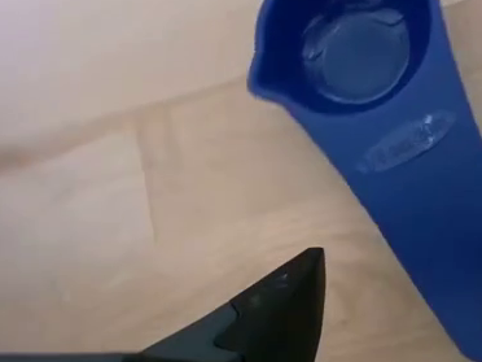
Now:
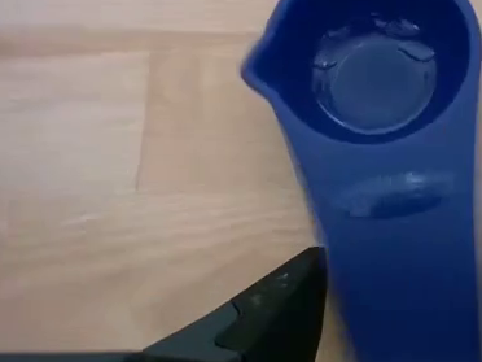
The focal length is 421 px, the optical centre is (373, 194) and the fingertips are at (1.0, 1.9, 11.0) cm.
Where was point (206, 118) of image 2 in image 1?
[193, 169]
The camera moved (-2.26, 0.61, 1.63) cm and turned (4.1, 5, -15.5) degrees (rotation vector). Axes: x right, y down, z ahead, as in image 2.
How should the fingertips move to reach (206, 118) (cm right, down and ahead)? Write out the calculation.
Match in image 1: (193, 169)
Lens distortion: small
Corrected for the turn = (193, 169) rotated by (-4.1, -5, 15.5) degrees = (159, 144)
Shift in x = 159 − 206 = -47 px
Pixels from centre = 159 − 373 = -214 px
Depth = (focal length × move right − pixels from centre × move ahead) / shift = (421 × (-2.26) − (-214) × 1.63) / (-47) = (-951.46 − (-348.82)) / (-47) = -602.64 / (-47) = 12.8 cm
Right of the camera = (x − centre x) × depth / focal length = (206 − 373) × 12.8 / 421 = -5.1 cm
Down from the camera = (y − centre y) × depth / focal length = (118 − 194) × 12.8 / 421 = -2.3 cm
From the fingertips = (right, down, depth) − fingertips = (-5.1, -2.3, 12.8) − (1.0, 1.9, 11.0) = (-6.1, -4.2, 1.8) cm
Would the fingertips close on that exact spot? no
